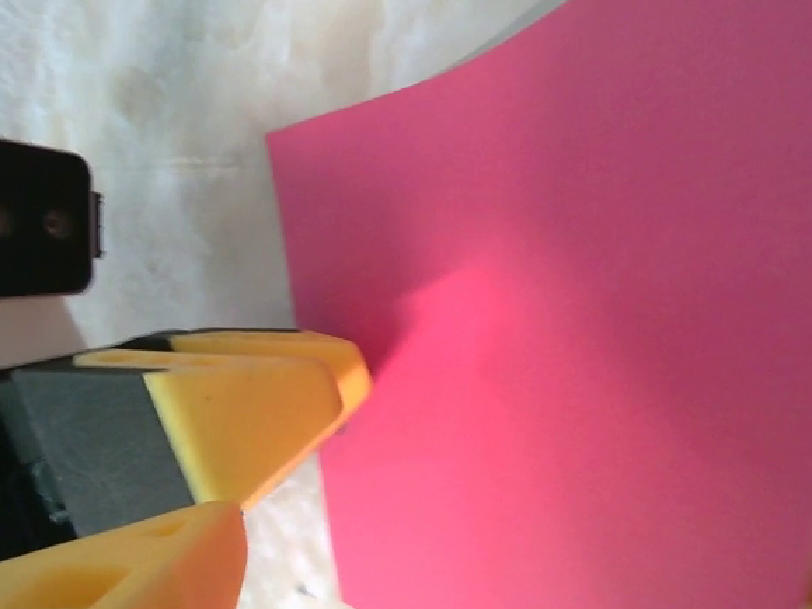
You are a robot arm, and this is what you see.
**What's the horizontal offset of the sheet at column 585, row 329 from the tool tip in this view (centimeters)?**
Right 3.4 cm

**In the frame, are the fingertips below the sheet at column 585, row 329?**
Yes

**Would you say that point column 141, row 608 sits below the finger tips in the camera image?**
Yes

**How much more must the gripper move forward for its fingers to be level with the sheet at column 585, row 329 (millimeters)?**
41 mm

